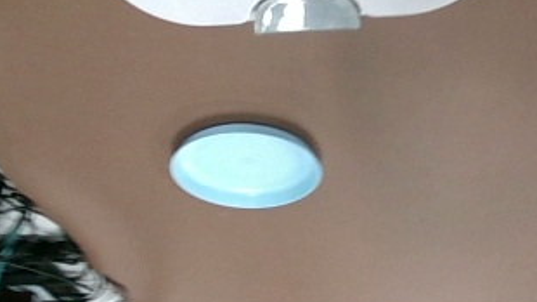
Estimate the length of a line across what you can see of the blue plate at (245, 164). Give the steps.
Actual size ~ 18.6 cm
Edges: (170, 166), (321, 166)
Size in the image = 321 - 170 = 151 px
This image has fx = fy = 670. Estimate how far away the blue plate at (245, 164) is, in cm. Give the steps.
Distance = focal length * actual size / size in the image = 670 * 18.6 / 151 = 82.5 cm
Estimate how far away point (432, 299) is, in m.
1.30
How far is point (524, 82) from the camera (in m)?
0.71
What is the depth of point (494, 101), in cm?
74.3
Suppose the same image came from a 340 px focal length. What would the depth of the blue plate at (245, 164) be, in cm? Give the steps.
Distance = focal length * actual size / size in the image = 340 * 18.6 / 151 = 41.9 cm
